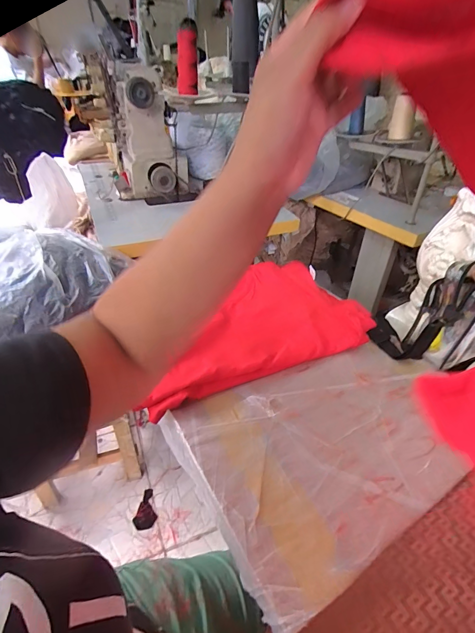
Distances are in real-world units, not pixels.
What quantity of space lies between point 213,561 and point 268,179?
55.8 cm

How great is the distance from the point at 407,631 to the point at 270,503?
18.1 cm

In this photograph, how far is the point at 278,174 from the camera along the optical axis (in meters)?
0.220

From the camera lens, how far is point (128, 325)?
293 mm

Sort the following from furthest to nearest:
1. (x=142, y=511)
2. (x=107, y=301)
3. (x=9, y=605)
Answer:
(x=142, y=511) → (x=107, y=301) → (x=9, y=605)

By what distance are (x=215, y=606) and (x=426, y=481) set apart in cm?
34.1

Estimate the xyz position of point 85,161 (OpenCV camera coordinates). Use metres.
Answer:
(-0.585, -0.595, 1.297)

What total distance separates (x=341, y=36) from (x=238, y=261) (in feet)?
0.475

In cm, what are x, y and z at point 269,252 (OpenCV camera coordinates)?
(13.0, -26.0, 137.8)

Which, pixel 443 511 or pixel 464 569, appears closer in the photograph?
pixel 464 569

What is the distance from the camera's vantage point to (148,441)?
1.210 metres

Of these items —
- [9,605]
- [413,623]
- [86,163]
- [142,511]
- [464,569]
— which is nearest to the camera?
[9,605]

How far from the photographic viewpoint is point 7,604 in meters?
0.171

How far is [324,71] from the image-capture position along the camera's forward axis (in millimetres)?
197

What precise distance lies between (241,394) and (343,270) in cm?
162.9

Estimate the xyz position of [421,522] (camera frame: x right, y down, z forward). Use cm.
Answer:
(23.7, 26.5, 43.3)

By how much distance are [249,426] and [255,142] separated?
1.412 feet

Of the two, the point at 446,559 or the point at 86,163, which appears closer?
the point at 446,559

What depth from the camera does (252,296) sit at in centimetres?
80.2

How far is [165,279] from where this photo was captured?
0.278 m

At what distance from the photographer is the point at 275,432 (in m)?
0.527

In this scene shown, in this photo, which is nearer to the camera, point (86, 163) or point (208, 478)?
point (208, 478)

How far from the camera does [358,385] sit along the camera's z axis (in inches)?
24.13
